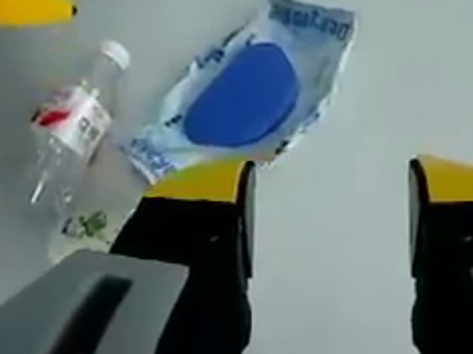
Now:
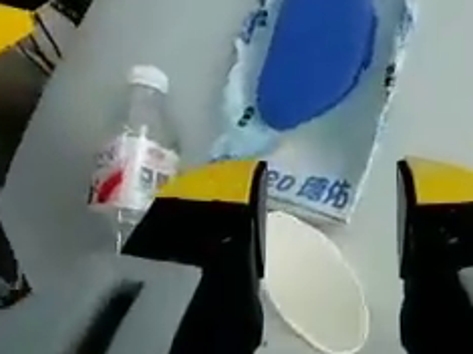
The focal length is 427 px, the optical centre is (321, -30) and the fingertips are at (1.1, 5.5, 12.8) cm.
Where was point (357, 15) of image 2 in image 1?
[284, 93]
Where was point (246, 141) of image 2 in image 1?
[165, 138]
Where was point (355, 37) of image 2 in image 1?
[275, 107]
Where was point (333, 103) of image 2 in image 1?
[236, 144]
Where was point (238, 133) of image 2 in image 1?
[162, 129]
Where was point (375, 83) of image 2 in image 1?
[269, 147]
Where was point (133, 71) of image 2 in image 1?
[106, 43]
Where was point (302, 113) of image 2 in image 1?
[214, 139]
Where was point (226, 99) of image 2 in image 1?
[165, 101]
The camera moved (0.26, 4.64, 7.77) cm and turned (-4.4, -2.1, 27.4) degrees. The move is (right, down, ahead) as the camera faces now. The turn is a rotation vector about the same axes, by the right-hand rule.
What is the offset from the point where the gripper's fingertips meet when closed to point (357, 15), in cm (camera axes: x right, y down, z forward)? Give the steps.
Match in image 1: (284, 93)
Lens distortion: too large to triangulate
Depth by eye: about 25.6 cm
Right of the camera = (x - centre x) * depth / focal length = (357 - 321) * 25.6 / 427 = 2.2 cm
Down from the camera = (y - centre y) * depth / focal length = (15 - (-30)) * 25.6 / 427 = 2.7 cm
From the fingertips = (right, down, depth) - fingertips = (2.2, 2.7, 25.6) - (1.1, 5.5, 12.8) = (1.1, -2.8, 12.8) cm
Would closing now pinch that exact spot? no
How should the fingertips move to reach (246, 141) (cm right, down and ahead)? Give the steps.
Match in image 1: (165, 138)
Lens distortion: too large to triangulate
Depth by eye: about 23.9 cm
Right of the camera: about -4.5 cm
Down from the camera: about 10.3 cm
From the fingertips = (right, down, depth) - fingertips = (-4.5, 10.3, 23.9) - (1.1, 5.5, 12.8) = (-5.6, 4.8, 11.1) cm
Would closing now pinch that exact spot? no
